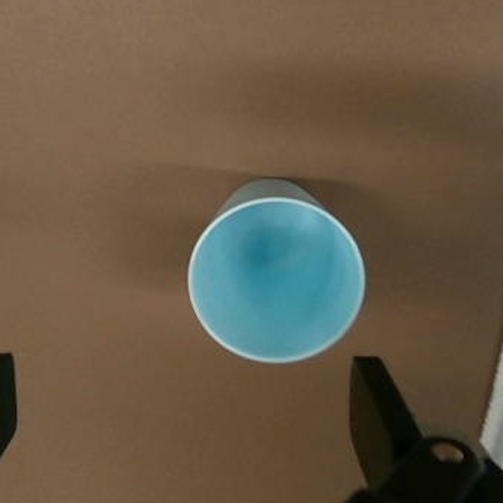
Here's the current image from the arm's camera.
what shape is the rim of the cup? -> The cup's rim is round.
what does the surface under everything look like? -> It's a plain brown, flat surface.
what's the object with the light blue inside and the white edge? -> It's a cup.
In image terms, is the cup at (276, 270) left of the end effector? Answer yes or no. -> No.
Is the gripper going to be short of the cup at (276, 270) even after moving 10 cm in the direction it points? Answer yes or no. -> Yes.
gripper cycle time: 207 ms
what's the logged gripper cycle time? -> The gripper cycle time is 207 ms.
